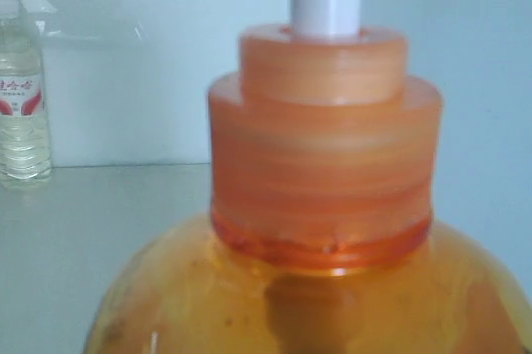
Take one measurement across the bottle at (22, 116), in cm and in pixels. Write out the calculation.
Real span ≈ 19.8 cm
Opposite edges: (22, 22), (22, 186)
Apparent span = 186 - 22 = 164 px
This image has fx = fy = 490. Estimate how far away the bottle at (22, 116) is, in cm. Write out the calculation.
Depth = focal length · real span / apparent span = 490 · 19.8 / 164 = 59.2 cm
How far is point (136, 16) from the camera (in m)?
0.626
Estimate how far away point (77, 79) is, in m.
0.644
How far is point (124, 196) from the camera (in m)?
0.673
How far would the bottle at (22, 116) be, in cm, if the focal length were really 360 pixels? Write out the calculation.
Depth = focal length · real span / apparent span = 360 · 19.8 / 164 = 43.5 cm
